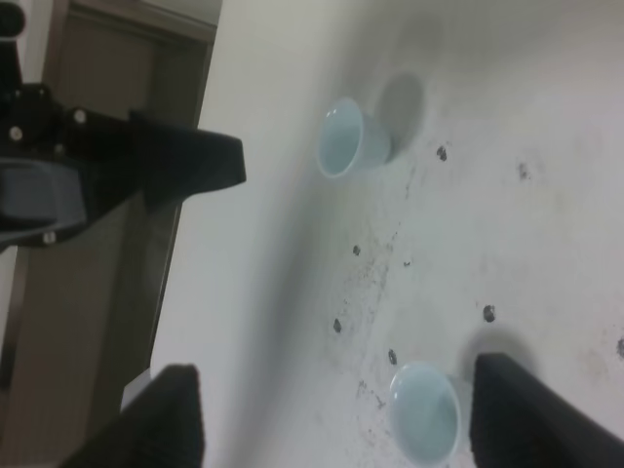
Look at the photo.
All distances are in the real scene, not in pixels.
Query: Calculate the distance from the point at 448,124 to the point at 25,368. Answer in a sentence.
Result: The distance of the point at 448,124 from the point at 25,368 is about 1397 millimeters.
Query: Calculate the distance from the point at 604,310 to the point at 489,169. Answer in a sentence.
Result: The distance of the point at 604,310 from the point at 489,169 is about 108 millimeters.
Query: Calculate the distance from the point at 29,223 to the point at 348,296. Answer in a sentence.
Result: The distance of the point at 29,223 from the point at 348,296 is about 250 millimeters.
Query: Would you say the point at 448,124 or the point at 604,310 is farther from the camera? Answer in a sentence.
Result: Of the point at 448,124 and the point at 604,310, the one sitting further away is the point at 448,124.
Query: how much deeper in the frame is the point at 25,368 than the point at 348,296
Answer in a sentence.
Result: Behind the point at 348,296, at a greater camera distance, sits the point at 25,368, by 1005 millimeters.
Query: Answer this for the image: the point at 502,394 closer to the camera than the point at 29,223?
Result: Yes
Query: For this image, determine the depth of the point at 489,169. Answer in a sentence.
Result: The point at 489,169 is at a depth of 352 millimeters.
